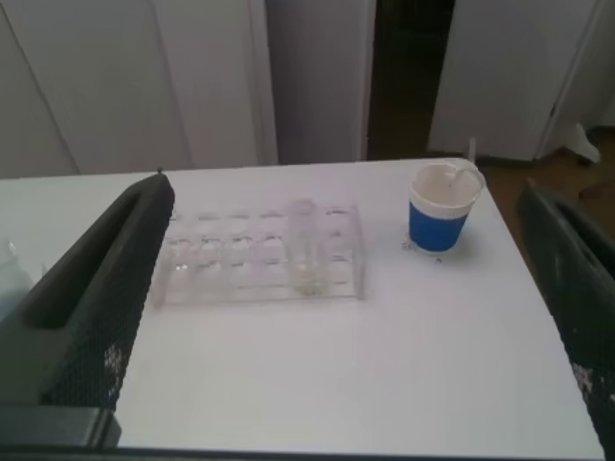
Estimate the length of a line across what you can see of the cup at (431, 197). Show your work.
Real size: about 6.7 cm
Opposite edges: (411, 187), (466, 215)
Apparent size = sqrt((466 - 411)^2 + (215 - 187)^2) = 62 px
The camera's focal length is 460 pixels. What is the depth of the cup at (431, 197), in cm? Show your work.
Distance = focal length * real size / apparent size = 460 * 6.7 / 62 = 49.7 cm
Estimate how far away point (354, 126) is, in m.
1.30
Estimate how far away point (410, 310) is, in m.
0.50
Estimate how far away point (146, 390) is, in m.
0.44
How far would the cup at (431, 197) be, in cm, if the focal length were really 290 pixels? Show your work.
Distance = focal length * real size / apparent size = 290 * 6.7 / 62 = 31.3 cm
